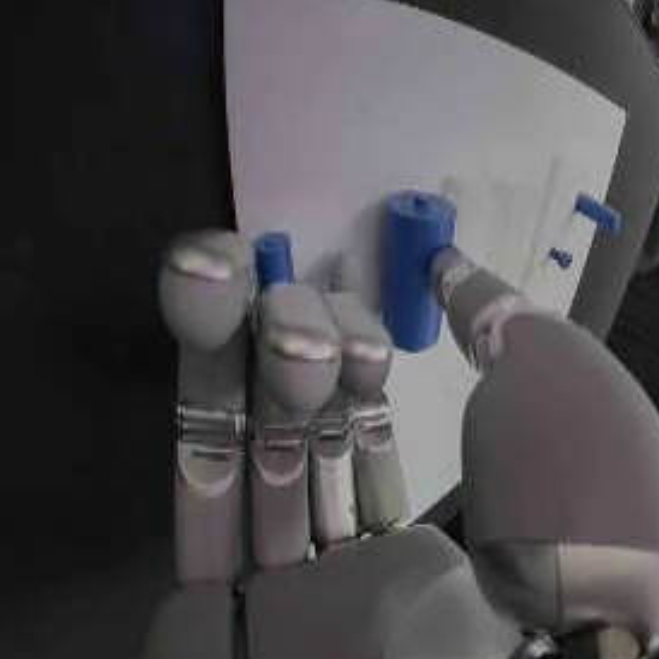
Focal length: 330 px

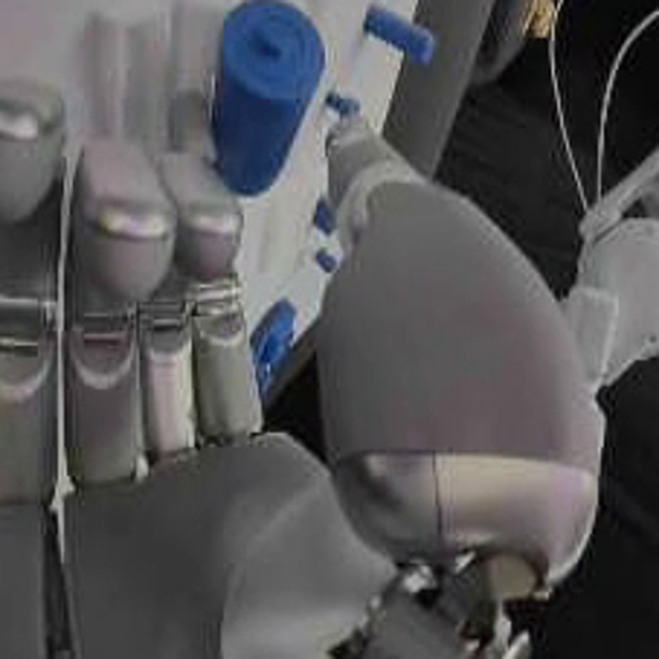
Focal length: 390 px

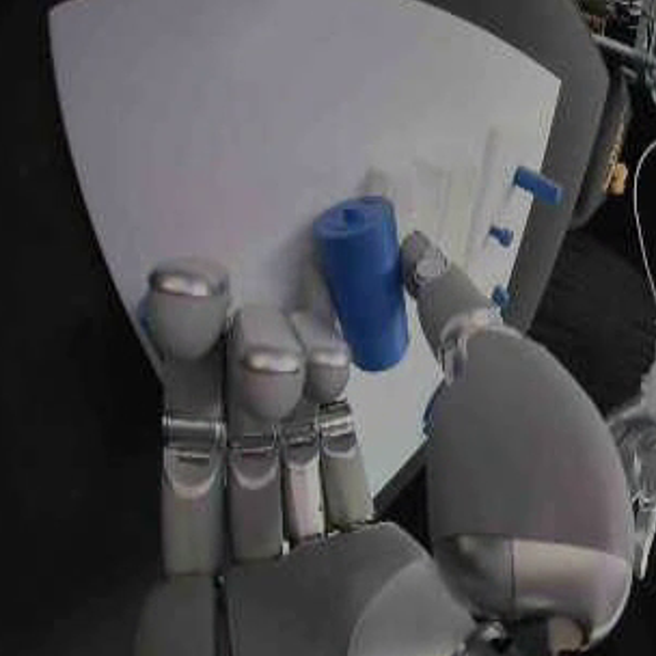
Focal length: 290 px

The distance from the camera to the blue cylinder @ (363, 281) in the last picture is 0.12 m.
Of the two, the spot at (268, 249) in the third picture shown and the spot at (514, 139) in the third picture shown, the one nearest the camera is the spot at (268, 249) in the third picture shown.
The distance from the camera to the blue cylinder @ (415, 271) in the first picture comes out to 0.14 m.
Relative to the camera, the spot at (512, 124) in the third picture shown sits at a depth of 0.18 m.
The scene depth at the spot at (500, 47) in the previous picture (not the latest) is 1.21 m.
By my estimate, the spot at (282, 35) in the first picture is 0.10 m from the camera.
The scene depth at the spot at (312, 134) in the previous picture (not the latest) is 0.22 m.
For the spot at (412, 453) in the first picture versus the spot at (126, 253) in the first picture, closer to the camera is the spot at (126, 253) in the first picture.
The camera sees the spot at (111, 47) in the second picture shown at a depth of 0.09 m.
